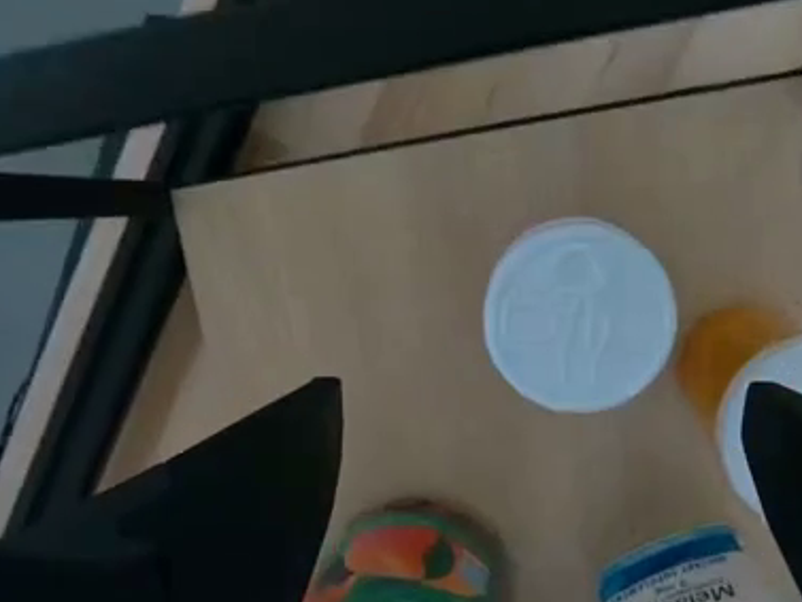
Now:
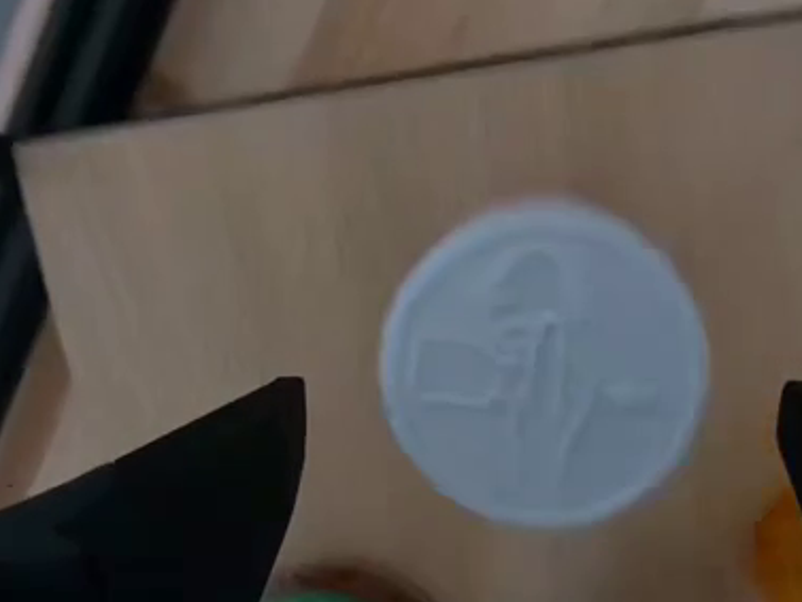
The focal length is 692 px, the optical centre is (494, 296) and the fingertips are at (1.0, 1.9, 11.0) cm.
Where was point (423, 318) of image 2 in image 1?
[510, 291]
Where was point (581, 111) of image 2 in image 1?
[587, 154]
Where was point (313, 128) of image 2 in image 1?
[393, 172]
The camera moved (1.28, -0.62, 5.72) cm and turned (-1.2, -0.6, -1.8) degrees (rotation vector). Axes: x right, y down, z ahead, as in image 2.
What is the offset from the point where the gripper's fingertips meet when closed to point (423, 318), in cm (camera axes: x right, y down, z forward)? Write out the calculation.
In image 1: (510, 291)
Lens distortion: small
Without the rotation = (510, 291) rotated by (1.2, 0.6, 1.8) degrees = (518, 277)
Disparity in x = 518 − 423 = 95 px
Pixels from centre = 518 − 494 = 24 px
Depth = (focal length × move right − pixels from centre × move ahead) ÷ disparity = (692 × 1.28 − 24 × 5.72) ÷ 95 = (885.76 − 137.28) ÷ 95 = 748.48 ÷ 95 = 7.9 cm
Right of the camera = (x − centre x) × depth ÷ focal length = (423 − 494) × 7.9 ÷ 692 = -0.8 cm
Down from the camera = (y − centre y) × depth ÷ focal length = (318 − 296) × 7.9 ÷ 692 = 0.3 cm
From the fingertips = (right, down, depth) − fingertips = (-0.8, 0.3, 7.9) − (1.0, 1.9, 11.0) = (-1.8, -1.6, -3.1) cm
If I closed now, would that point be between the fingertips? no
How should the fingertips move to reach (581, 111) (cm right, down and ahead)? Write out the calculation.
In image 1: (587, 154)
Lens distortion: small
Without the rotation = (587, 154) rotated by (1.2, 0.6, 1.8) degrees = (599, 142)
Disparity in y = 142 − 111 = 31 px
Pixels from centre = 142 − 296 = -154 px
Depth = (focal length × move down − pixels from centre × move ahead) ÷ disparity = (692 × (-0.62) − (-154) × 5.72) ÷ 31 = (-429.04 − (-880.88)) ÷ 31 = 451.84 ÷ 31 = 14.6 cm
Right of the camera = (x − centre x) × depth ÷ focal length = (581 − 494) × 14.6 ÷ 692 = 1.8 cm
Down from the camera = (y − centre y) × depth ÷ focal length = (111 − 296) × 14.6 ÷ 692 = -3.9 cm
From the fingertips = (right, down, depth) − fingertips = (1.8, -3.9, 14.6) − (1.0, 1.9, 11.0) = (0.8, -5.8, 3.6) cm
If I closed now, would that point be between the fingertips? no
